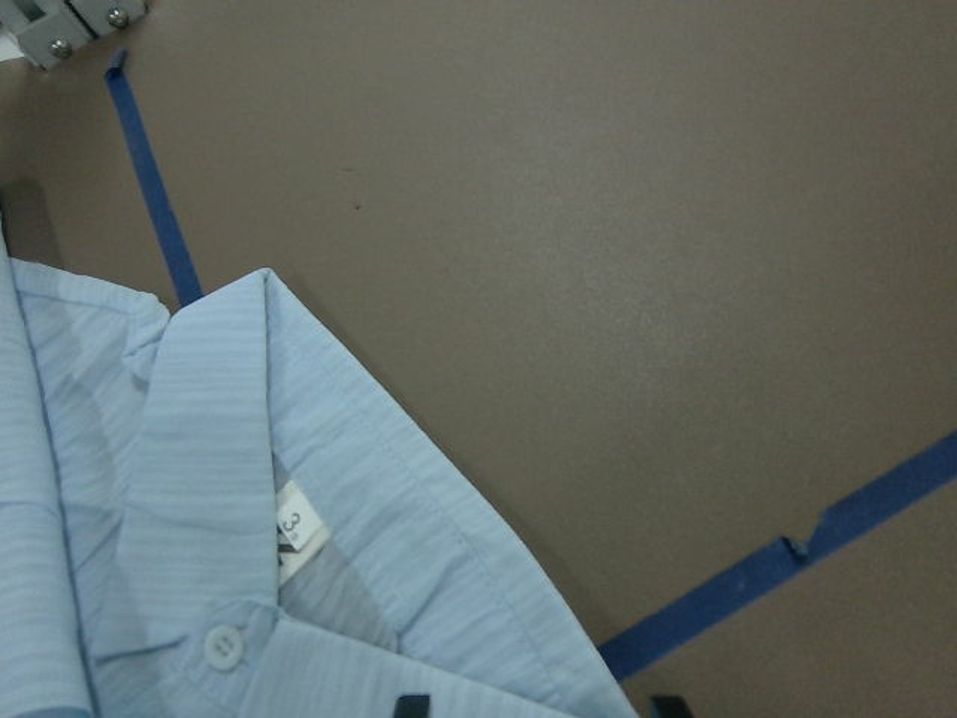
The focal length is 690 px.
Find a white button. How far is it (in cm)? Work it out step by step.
Location: (225, 642)
Opposite edges: (224, 626), (224, 670)
Span in the image = 670 - 626 = 44 px
Actual span ~ 1.2 cm
Depth = focal length * actual span / span in the image = 690 * 1.2 / 44 = 18.8 cm
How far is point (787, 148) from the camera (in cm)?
24.1
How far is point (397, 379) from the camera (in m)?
0.233
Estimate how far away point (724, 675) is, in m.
0.172
